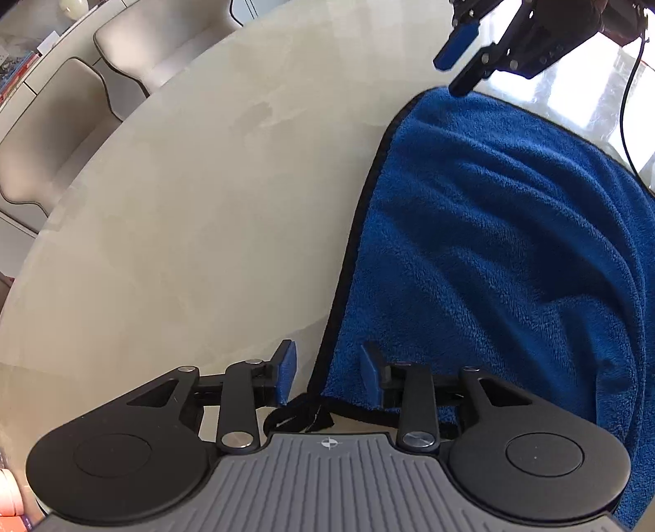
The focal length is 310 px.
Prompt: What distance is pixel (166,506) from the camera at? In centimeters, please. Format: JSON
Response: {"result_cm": 3.5}

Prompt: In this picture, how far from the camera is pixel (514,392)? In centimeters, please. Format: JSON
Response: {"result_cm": 6.8}

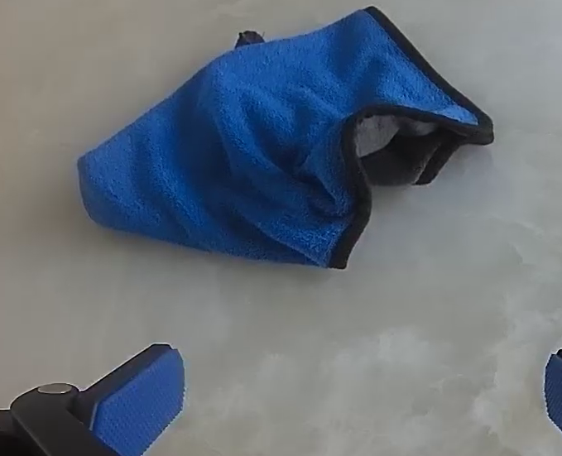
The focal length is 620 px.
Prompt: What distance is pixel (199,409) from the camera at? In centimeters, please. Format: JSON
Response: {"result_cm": 29.6}

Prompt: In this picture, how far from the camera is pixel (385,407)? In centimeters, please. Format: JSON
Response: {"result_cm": 27.3}

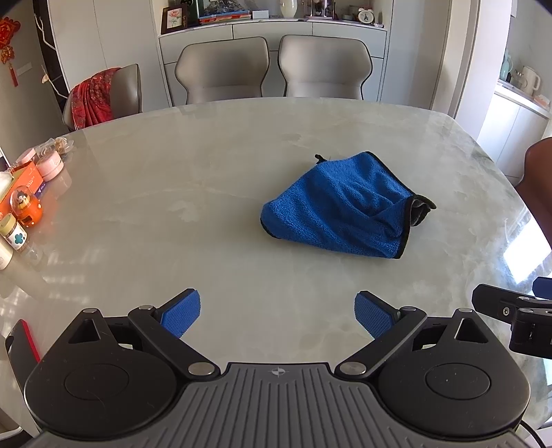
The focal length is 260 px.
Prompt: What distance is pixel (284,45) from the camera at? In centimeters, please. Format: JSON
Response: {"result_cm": 93.2}

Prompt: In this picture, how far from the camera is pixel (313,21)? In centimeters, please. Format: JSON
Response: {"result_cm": 94.1}

